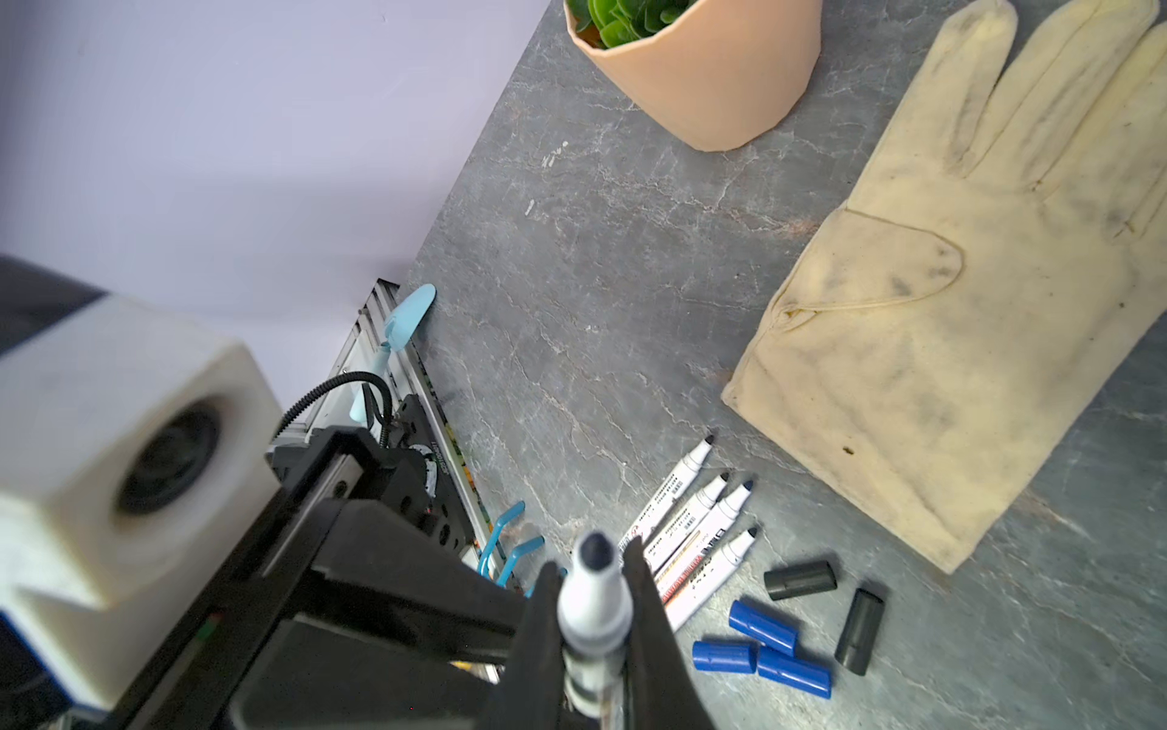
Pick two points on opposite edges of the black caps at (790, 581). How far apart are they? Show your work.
Real size ≈ 3.5 cm
Opposite edges: (765, 587), (833, 573)
Apparent size = sqrt((833 - 765)^2 + (587 - 573)^2) = 69 px
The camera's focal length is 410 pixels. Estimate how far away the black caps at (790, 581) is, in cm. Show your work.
Distance from the camera = focal length * real size / apparent size = 410 * 3.5 / 69 = 20.8 cm
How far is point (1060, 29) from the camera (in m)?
0.19
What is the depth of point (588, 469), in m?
0.33
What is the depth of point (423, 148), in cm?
53.8
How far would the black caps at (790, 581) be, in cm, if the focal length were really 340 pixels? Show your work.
Distance from the camera = focal length * real size / apparent size = 340 * 3.5 / 69 = 17.2 cm
